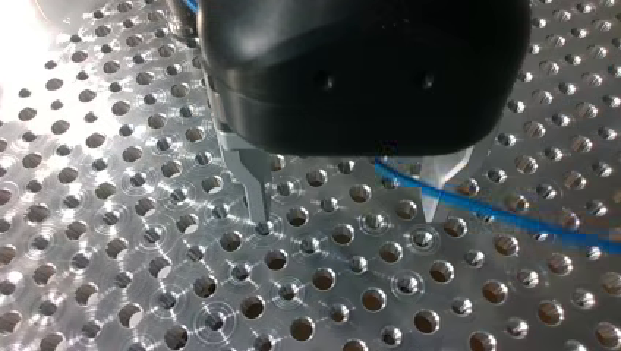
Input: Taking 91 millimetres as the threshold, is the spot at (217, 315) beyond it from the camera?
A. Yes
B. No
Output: A
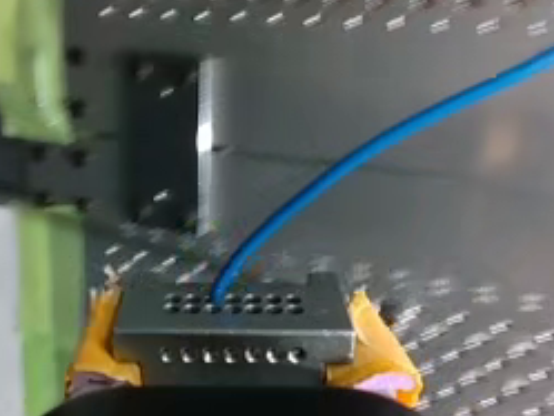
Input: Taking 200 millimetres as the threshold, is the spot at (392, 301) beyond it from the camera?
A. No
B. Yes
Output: B
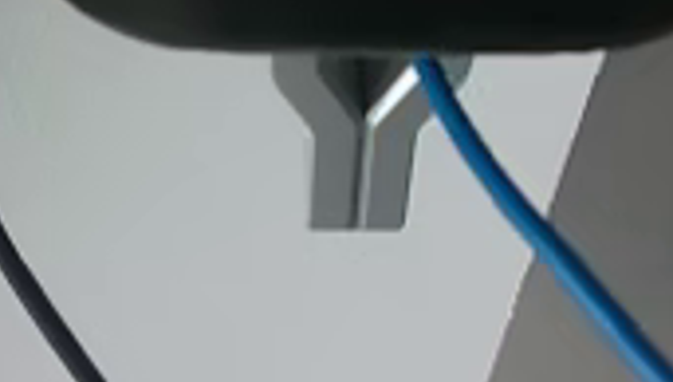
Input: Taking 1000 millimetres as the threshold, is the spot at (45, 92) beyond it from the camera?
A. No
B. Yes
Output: B
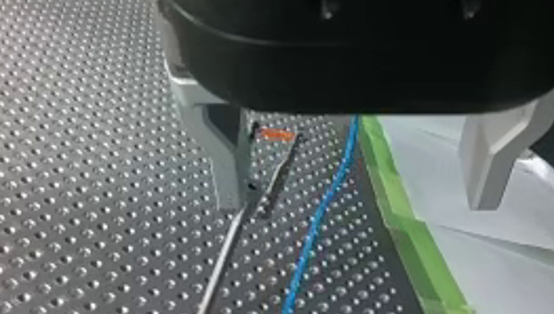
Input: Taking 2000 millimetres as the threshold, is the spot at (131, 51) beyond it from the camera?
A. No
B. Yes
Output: A
